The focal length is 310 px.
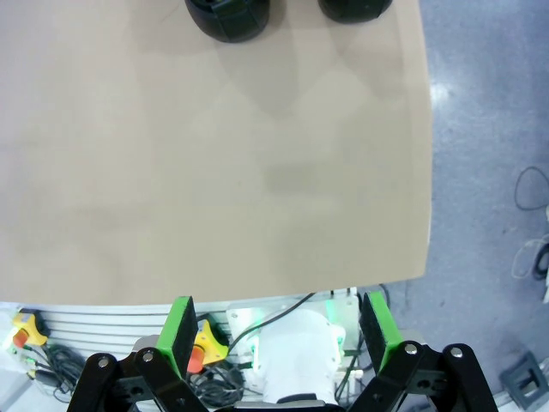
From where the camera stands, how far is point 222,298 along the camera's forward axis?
15.10 inches

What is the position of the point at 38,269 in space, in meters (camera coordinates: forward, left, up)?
(0.380, 0.367, -0.090)

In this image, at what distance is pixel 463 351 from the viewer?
8.5 cm

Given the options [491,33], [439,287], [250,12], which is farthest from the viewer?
[439,287]

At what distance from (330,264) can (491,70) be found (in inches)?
51.19

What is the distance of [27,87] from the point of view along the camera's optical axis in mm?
280

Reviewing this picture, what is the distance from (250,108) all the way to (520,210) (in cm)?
161.4

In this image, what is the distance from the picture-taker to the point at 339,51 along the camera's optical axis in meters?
0.275

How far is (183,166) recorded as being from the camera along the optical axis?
32.1 cm

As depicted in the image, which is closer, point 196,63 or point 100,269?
point 196,63

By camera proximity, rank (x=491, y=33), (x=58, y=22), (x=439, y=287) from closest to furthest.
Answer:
(x=58, y=22)
(x=491, y=33)
(x=439, y=287)

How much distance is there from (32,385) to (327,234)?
114.3 cm

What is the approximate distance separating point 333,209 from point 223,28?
215mm

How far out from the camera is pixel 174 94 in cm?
29.2

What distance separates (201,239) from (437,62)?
47.07 inches

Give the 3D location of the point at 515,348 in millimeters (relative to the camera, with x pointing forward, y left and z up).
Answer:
(1634, -1769, -1005)

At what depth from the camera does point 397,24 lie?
0.260 metres

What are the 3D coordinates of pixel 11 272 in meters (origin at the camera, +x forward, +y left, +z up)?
(0.386, 0.447, -0.103)

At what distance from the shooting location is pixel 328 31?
0.267 meters

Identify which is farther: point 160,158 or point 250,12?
point 160,158

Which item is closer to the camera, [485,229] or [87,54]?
[87,54]

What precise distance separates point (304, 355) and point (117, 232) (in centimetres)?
32.9

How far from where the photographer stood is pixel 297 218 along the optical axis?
341 millimetres
